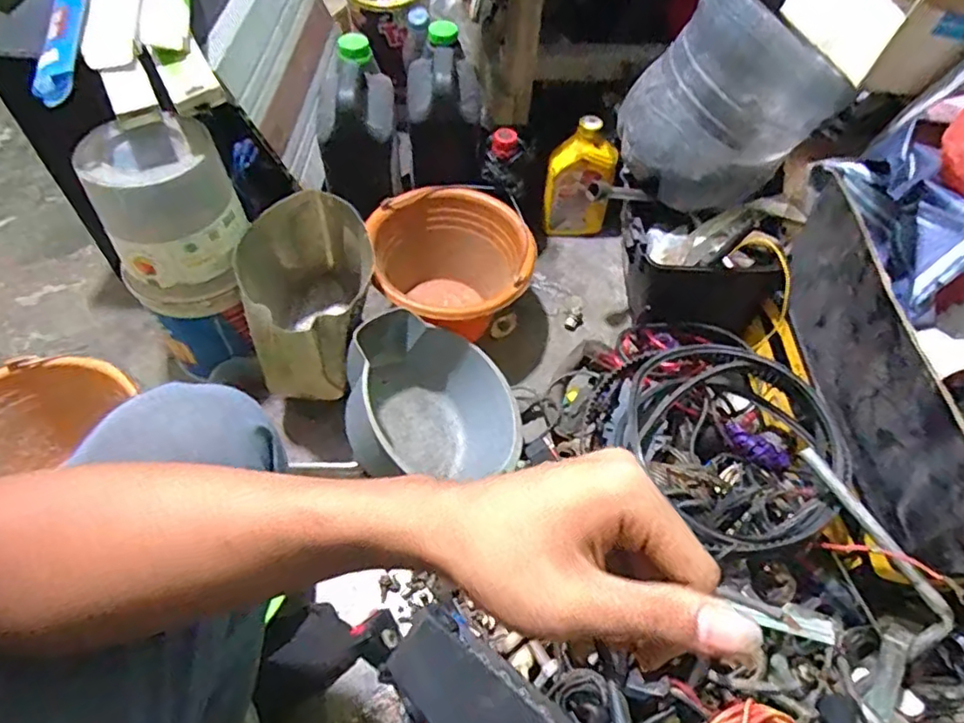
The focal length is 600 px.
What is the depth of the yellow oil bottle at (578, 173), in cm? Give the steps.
Edges: (593, 114), (564, 237)
True size: about 22.5 cm
Size in pixels = sqrt((593 - 564)^2 + (237 - 114)^2) = 126 px
Depth = focal length * true size / size in pixels = 600 * 22.5 / 126 = 107.1 cm
